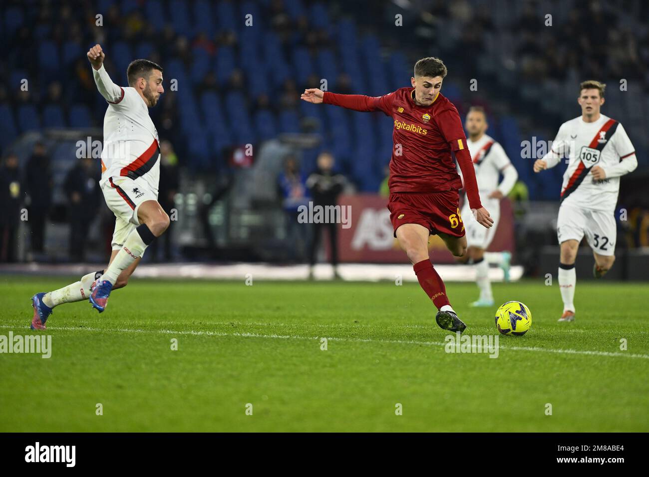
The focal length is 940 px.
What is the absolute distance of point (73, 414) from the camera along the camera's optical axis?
4.21 meters

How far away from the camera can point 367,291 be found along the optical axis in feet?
43.0

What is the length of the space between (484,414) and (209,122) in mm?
19220

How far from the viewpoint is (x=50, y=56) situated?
22.6 meters

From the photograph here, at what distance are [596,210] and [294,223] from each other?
11.1 metres

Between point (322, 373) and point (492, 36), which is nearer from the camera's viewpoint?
point (322, 373)

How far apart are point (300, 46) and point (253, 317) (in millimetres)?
17316

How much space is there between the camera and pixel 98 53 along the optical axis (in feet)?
22.1

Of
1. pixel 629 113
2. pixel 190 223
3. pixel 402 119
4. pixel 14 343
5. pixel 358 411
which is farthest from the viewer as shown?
pixel 629 113

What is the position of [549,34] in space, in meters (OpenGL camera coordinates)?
(6.47, 5.86, -27.02)

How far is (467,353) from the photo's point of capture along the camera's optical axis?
6.18m

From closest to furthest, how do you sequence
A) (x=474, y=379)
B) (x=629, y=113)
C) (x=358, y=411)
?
(x=358, y=411)
(x=474, y=379)
(x=629, y=113)

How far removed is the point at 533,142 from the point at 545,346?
19.6 metres

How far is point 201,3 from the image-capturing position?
84.8ft

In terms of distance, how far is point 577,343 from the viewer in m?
6.88

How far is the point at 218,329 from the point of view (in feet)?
24.7

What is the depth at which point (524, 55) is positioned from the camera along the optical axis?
87.5 ft

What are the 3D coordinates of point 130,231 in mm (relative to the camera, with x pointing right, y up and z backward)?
(-1559, 54, -7559)

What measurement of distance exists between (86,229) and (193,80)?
260 inches

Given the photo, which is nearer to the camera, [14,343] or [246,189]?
[14,343]

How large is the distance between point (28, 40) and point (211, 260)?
7836 millimetres

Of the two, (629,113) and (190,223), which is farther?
(629,113)
